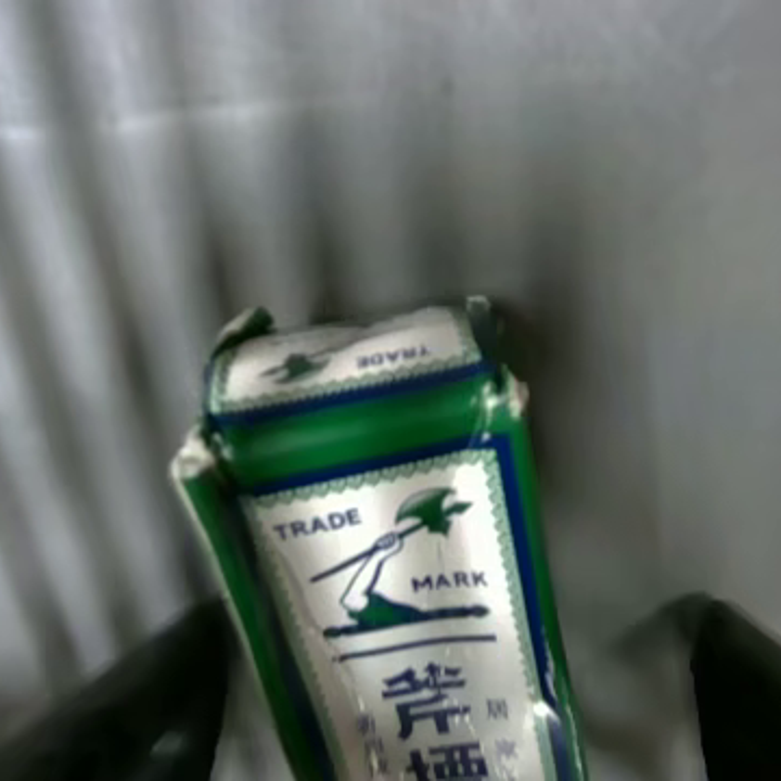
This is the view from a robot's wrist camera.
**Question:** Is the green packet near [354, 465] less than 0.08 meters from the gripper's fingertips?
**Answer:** Yes.

